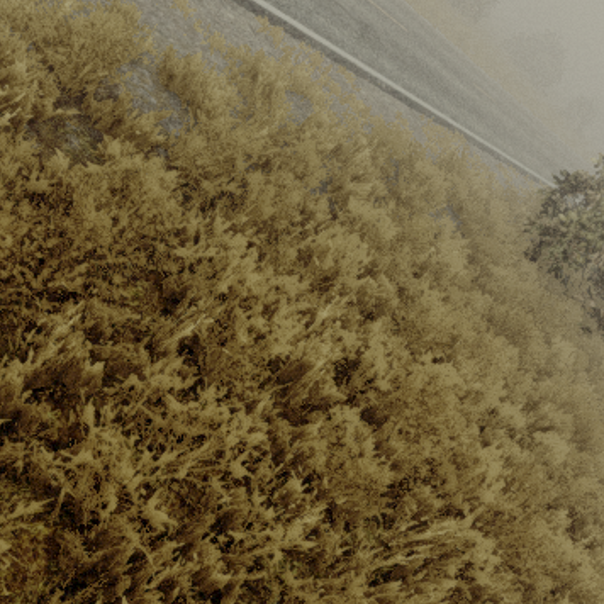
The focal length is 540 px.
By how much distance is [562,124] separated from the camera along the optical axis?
34811mm

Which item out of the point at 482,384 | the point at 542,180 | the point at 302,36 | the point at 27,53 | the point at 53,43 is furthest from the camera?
the point at 542,180

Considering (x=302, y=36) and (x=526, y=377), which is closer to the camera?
(x=526, y=377)

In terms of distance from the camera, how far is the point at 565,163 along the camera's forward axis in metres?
23.3

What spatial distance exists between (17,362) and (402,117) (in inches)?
359

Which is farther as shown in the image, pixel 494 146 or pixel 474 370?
pixel 494 146

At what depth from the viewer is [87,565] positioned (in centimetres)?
260

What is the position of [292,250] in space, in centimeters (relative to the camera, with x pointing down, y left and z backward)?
(-42, 5, -455)

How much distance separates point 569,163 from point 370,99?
18.7 metres

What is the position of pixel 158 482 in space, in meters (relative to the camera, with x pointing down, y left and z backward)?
(0.96, 0.73, -2.94)

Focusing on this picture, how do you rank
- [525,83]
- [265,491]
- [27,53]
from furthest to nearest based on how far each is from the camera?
[525,83] → [27,53] → [265,491]

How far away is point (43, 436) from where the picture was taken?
117 inches

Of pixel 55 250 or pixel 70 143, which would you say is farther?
pixel 70 143

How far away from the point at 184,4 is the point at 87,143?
3.18 m

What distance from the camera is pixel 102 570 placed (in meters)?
2.72

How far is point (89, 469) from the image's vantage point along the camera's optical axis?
2.53 metres

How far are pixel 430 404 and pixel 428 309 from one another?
166 cm

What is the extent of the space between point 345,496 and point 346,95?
6856 mm

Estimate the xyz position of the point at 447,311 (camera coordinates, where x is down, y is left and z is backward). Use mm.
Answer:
(106, -1620, -5821)

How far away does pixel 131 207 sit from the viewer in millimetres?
3774

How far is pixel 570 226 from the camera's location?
9.17 metres

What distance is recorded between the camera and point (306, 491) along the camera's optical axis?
3836 mm

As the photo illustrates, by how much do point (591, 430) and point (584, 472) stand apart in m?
0.78
